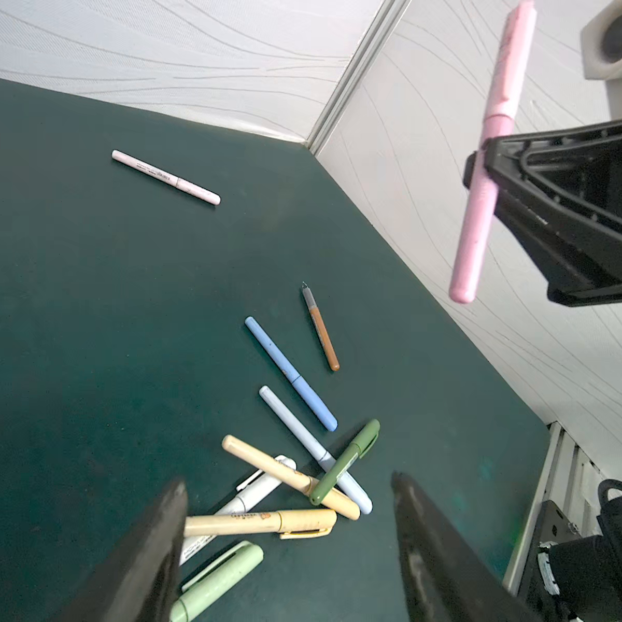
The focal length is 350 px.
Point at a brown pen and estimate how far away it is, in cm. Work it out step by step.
Position in the image: (321, 327)
Edge pixels: (303, 283), (336, 371)
Apparent size = √((336 - 303)² + (371 - 283)²) = 94 px
Actual size ≈ 11.9 cm
Depth = focal length · actual size / apparent size = 350 · 11.9 / 94 = 44.3 cm
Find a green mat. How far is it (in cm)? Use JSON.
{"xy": [12, 270], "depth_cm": 28.4}
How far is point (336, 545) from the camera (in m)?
0.283
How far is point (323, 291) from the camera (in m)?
0.491
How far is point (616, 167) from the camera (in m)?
0.152
